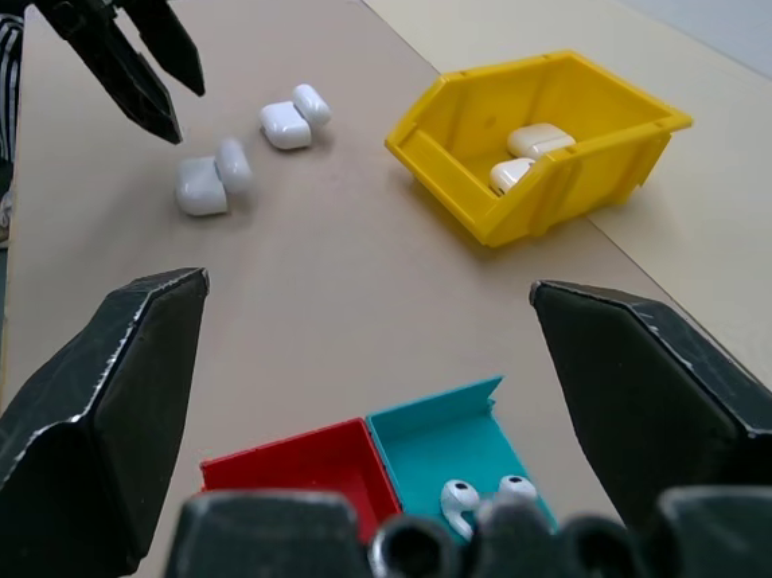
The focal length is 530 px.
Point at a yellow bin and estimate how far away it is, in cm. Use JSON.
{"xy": [573, 174], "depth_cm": 32.3}
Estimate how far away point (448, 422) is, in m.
0.253
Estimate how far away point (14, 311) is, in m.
0.283
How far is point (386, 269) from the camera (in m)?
0.331
